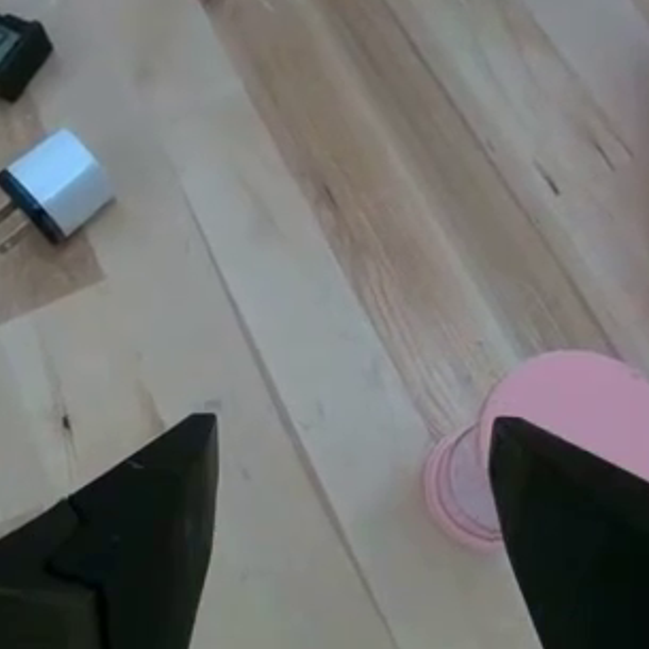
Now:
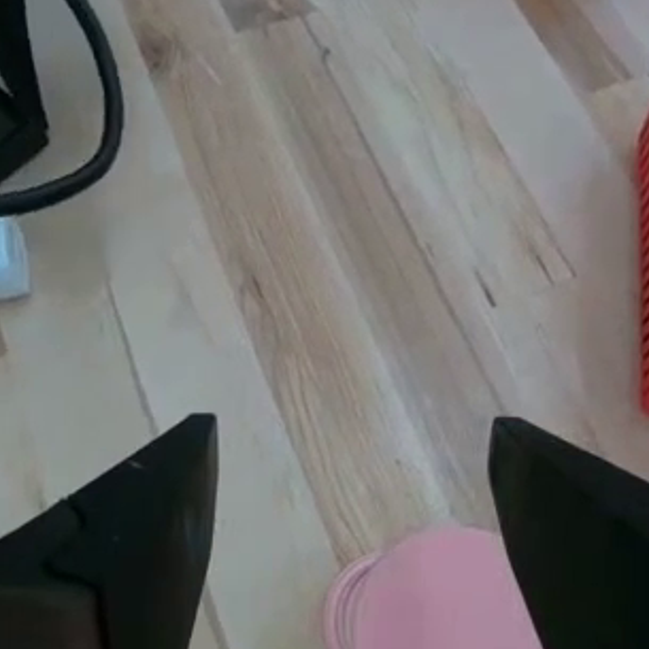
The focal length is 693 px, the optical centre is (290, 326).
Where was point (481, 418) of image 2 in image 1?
[554, 298]
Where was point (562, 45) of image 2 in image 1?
out of view
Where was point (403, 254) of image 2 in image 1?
[465, 153]
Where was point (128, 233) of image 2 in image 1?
[202, 157]
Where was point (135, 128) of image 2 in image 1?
[196, 60]
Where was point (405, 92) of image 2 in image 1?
[451, 0]
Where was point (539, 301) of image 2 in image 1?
[600, 185]
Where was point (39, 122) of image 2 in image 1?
moved
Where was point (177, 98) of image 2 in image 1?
[233, 28]
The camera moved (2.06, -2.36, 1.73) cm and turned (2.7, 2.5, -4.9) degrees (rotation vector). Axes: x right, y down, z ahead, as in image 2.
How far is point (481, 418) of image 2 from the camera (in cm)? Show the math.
Same point in image 1: (554, 298)
Lens distortion: small
Without the rotation = (554, 298) rotated by (-2.7, -2.5, 4.9) degrees = (520, 352)
Parallax in y = 352 − 418 = -66 px
Pixels from centre = 352 − 326 = 26 px
Depth = (focal length × move down − pixels from centre × move ahead) / parallax = (693 × (-2.36) − 26 × 1.73) / (-66) = (-1635.48 − 44.98) / (-66) = -1680.46 / (-66) = 25.5 cm
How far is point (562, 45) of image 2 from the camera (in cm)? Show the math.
Same point in image 1: out of view, so can't triangulate
Estimated depth ≈ 31.8 cm
